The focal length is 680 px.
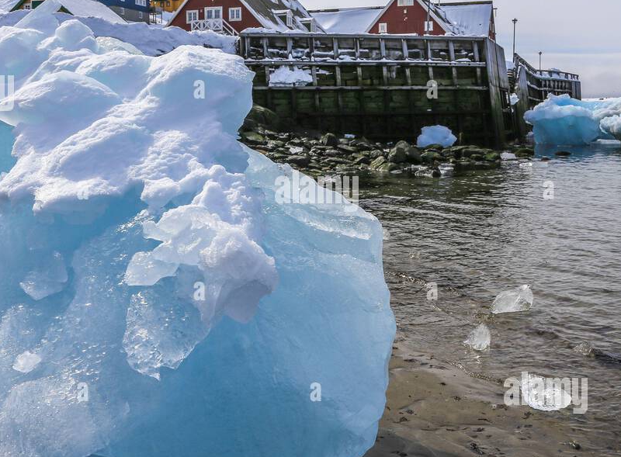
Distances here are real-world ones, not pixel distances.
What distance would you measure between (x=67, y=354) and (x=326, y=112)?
21.8 m

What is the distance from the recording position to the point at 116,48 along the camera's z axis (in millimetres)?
4619

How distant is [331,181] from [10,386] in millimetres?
13060

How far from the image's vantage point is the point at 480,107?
24406 mm

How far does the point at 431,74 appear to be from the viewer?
79.6 feet

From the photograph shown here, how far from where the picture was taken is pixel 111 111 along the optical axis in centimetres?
343

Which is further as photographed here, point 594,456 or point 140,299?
point 594,456

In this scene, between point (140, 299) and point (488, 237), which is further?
point (488, 237)

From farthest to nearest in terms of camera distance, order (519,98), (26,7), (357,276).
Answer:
(26,7)
(519,98)
(357,276)

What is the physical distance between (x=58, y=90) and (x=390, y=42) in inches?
881

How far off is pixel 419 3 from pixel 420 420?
42.0 metres

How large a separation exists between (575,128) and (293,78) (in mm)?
13929

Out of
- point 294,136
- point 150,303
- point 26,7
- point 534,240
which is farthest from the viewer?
point 26,7

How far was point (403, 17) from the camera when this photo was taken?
4308 centimetres

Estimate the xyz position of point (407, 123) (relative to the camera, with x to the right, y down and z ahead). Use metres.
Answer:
(3.39, -3.68, 23.93)

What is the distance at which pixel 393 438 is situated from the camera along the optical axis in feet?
12.9

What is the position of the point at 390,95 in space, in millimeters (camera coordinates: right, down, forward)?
(2824, -4664, 23982)

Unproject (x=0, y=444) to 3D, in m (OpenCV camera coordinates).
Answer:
(-1.14, 0.80, 2.53)

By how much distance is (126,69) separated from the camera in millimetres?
3752

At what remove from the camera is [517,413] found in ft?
14.2

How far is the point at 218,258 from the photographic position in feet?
8.34

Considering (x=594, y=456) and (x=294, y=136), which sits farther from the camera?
(x=294, y=136)

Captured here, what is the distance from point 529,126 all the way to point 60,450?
3604 cm
